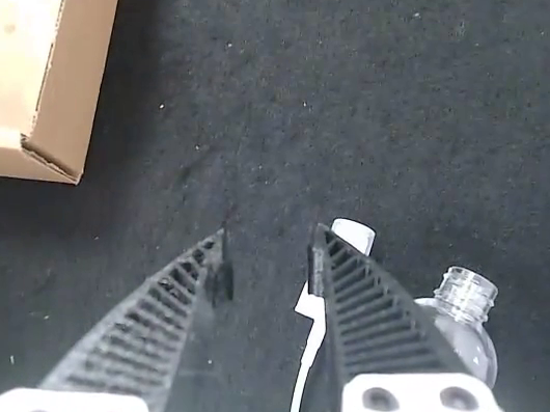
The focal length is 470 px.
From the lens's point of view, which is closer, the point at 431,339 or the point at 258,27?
the point at 431,339

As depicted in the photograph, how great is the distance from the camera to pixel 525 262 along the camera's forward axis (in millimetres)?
203

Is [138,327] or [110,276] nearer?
[138,327]

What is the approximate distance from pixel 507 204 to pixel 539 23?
9.4cm

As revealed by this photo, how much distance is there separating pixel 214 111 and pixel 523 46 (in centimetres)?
15.2

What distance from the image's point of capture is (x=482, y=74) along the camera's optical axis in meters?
0.223

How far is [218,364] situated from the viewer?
0.653 feet

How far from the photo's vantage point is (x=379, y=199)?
0.212 meters

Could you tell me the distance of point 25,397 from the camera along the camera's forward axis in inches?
3.08

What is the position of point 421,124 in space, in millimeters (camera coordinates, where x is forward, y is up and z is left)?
(219, 38, -68)

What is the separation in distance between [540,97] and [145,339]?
0.687 feet

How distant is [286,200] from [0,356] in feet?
0.460

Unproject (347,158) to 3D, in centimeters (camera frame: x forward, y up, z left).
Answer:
(21.7, 2.2, -3.3)

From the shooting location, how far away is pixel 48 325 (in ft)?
0.674

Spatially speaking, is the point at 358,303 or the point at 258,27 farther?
the point at 258,27

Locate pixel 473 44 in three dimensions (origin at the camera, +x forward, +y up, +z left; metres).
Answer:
(0.227, 0.078, -0.096)

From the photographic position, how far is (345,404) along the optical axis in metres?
0.079

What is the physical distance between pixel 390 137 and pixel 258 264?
0.277 ft

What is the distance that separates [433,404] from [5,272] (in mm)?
197

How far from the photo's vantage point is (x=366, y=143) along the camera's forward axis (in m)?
0.218

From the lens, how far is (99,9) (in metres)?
0.219
